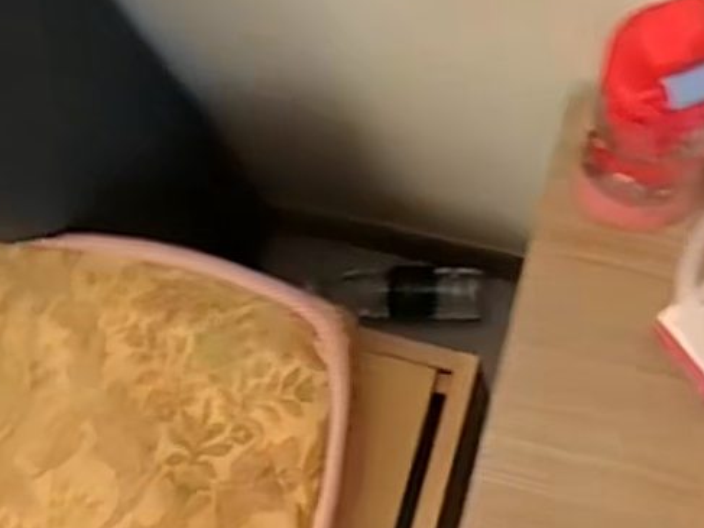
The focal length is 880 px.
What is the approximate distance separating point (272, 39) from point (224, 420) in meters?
0.323

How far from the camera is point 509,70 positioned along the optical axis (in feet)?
2.457

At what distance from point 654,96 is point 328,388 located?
1.052 feet

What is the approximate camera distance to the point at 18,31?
24.86 inches

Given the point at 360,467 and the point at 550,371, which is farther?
the point at 360,467

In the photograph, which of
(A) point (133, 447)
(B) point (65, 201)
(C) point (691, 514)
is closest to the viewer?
(C) point (691, 514)

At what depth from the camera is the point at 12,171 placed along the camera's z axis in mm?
651

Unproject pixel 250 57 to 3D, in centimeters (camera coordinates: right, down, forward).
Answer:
(-8.5, -17.5, 76.4)

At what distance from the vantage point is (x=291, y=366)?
63.3cm

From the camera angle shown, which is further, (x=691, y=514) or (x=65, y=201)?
(x=65, y=201)

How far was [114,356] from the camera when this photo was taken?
661 mm

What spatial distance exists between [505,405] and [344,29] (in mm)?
356

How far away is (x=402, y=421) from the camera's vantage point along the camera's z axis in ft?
2.362

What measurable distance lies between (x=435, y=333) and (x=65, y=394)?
0.523 meters

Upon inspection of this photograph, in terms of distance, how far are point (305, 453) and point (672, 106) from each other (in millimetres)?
353

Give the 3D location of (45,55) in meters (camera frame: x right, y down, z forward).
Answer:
(-0.218, -0.149, 0.655)

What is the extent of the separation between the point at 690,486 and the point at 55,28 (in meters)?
0.540

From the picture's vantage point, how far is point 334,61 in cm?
76.2

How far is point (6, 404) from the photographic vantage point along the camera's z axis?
26.33 inches

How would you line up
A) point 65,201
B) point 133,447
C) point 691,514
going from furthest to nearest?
point 65,201 > point 133,447 > point 691,514

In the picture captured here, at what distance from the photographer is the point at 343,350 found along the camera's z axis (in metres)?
0.647

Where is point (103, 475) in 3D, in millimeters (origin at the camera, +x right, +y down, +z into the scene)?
(-175, 150, 635)
